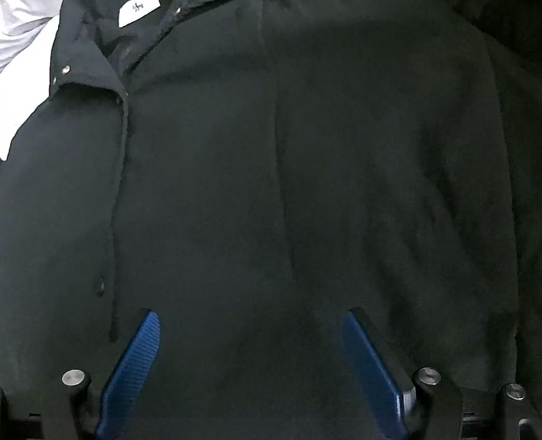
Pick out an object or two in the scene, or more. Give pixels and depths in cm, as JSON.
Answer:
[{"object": "large black jacket", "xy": [302, 150], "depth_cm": 15.6}]

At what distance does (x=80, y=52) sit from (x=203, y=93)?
8.99 inches

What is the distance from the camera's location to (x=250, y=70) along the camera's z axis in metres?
0.17

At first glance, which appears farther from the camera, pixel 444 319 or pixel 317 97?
pixel 317 97

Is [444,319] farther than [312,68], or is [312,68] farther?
[312,68]

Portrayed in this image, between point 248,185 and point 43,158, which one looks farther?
point 43,158

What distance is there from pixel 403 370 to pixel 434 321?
58 millimetres

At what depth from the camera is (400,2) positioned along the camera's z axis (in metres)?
0.15

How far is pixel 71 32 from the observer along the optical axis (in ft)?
0.96

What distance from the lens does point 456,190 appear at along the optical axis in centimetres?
12.8

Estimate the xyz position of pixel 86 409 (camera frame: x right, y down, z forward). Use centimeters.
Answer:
(-4.5, 4.7, 5.9)

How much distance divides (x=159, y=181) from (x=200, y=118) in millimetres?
42

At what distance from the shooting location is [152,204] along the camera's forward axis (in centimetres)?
17.0

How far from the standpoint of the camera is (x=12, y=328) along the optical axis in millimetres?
218

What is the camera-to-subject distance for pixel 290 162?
156 mm

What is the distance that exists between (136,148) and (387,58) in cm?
15.8

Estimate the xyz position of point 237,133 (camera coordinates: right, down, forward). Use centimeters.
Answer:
(-1.7, -4.5, 16.4)

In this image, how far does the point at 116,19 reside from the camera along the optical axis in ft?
0.92
